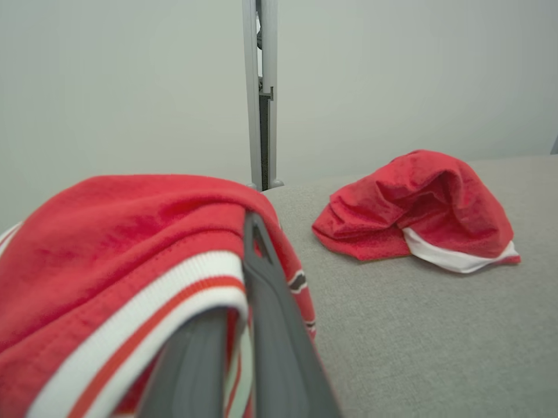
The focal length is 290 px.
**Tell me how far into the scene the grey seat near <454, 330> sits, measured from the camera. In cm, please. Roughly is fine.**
25

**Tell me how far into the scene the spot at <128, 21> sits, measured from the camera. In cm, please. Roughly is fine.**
54

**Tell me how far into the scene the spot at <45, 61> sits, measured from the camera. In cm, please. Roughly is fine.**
52

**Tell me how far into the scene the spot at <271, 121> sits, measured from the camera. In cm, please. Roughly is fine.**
73

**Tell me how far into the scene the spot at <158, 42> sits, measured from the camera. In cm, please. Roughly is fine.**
57

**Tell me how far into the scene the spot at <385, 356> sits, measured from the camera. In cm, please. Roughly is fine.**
24

